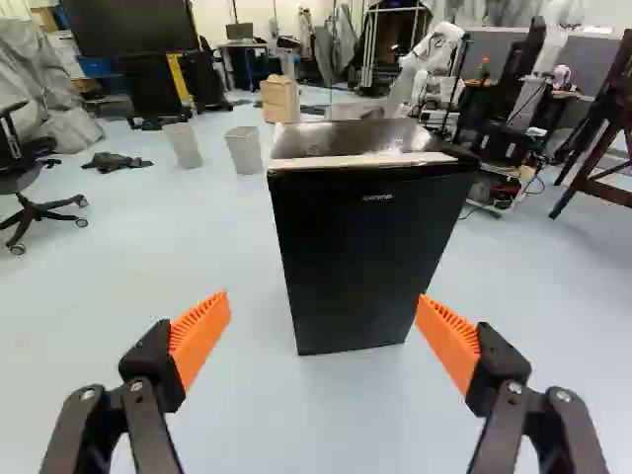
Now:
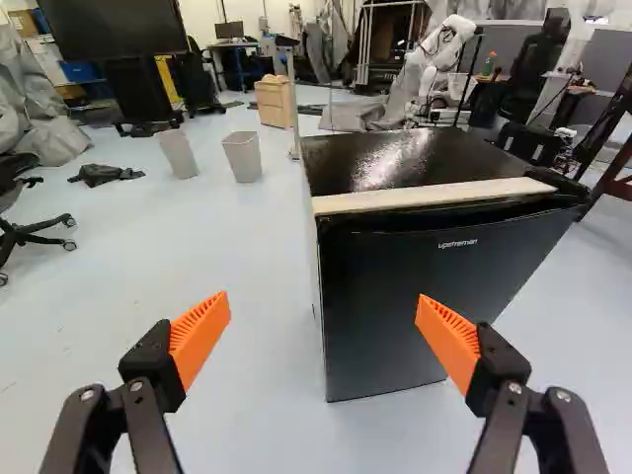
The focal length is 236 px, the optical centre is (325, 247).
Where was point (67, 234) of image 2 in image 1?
[80, 212]
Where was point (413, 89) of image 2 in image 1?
[408, 91]
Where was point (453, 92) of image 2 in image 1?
[443, 94]
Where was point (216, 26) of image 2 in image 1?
[227, 27]
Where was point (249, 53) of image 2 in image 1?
[258, 54]
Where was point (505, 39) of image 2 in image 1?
[492, 46]
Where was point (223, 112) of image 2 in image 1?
[230, 109]
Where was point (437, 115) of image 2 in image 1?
[427, 115]
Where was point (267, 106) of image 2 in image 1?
[271, 104]
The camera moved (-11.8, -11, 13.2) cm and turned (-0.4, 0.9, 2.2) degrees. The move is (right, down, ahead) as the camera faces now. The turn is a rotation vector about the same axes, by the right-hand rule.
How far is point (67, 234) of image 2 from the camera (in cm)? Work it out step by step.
Match in image 1: (80, 212)
Lens distortion: too large to triangulate
Estimated depth ≈ 165.7 cm
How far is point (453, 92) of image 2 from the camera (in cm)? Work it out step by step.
Match in image 1: (443, 94)
Lens distortion: small
Corrected for the turn = (443, 94) rotated by (0.4, -0.9, -2.2) degrees = (433, 88)
Shift in x = 433 - 453 = -20 px
Pixels from centre = 433 - 325 = 108 px
Depth = (focal length · move right - pixels from centre · move ahead) / shift = (236 · (-11.8) - 108 · 13.2) / (-20) = (-2784.8 - 1425.6) / (-20) = -4210.4 / (-20) = 210.5 cm
